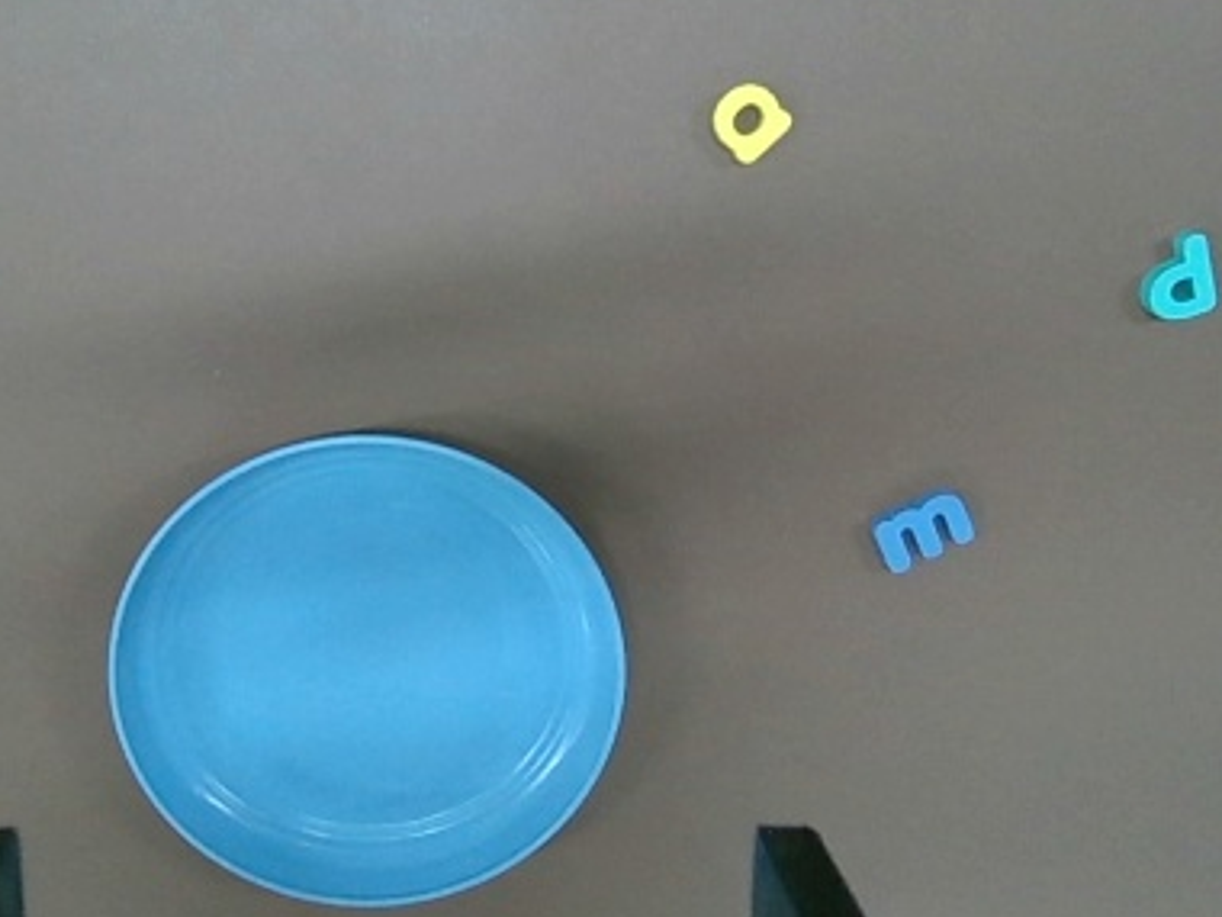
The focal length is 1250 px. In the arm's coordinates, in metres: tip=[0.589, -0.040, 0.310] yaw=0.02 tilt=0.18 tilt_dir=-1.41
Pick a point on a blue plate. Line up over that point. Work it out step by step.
Blue plate: pixel (361, 670)
Where the gripper would land: (418, 326)
Error right in the image ≈ -0.028 m
Error up in the image ≈ -0.137 m
Image right, in the arm's axes = (cos(yaw), sin(yaw)) = (cos(0.02), sin(0.02)) = (1.000, 0.020)
Image up, in the arm's axes = (-sin(yaw), cos(yaw)) = (-0.020, 1.000)
Move = error right × image right + error up × image up = -0.028 × (1.000, 0.020) + (-0.137) × (-0.020, 1.000) = (-0.025, -0.138) m
New position = tip + move = (0.589, -0.040) + (-0.025, -0.138) = (0.564, -0.178) m
Distance to move = √((-0.025)² + (-0.138)²) = 0.140 m
Already lined up (within 0.02 m)? 0.140 ≥ 0.02, so no
